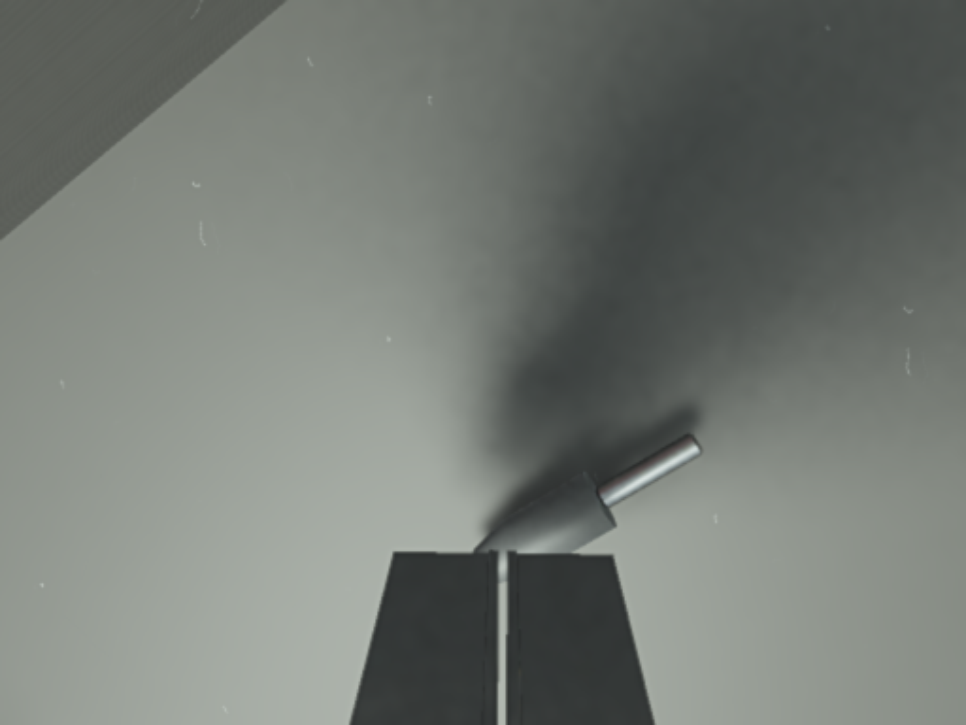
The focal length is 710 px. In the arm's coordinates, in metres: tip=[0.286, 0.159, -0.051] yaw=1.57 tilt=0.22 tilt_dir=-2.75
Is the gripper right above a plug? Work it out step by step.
Plug: pixel (582, 506)
Spot straight below the gripper: (513, 547)
Offset right in the picture ≈ 0.011 m
Offset up in the picture ≈ 0.007 m
Picture right, in the arm's axes = (cos(yaw), sin(yaw)) = (cos(1.57), sin(1.57)) = (0.001, 1.000)
Picture up, in the arm's axes = (-sin(yaw), cos(yaw)) = (-1.000, 0.001)
Move = offset right × picture right + offset up × picture up = 0.011 × (0.001, 1.000) + 0.007 × (-1.000, 0.001) = (-0.007, 0.011) m
Goal = tip + move = (0.286, 0.159) + (-0.007, 0.011) = (0.279, 0.170) m
Distance to move = √((-0.007)² + 0.011²) = 0.013 m
Lined up (within 0.02 m)? 0.013 < 0.02, so yes
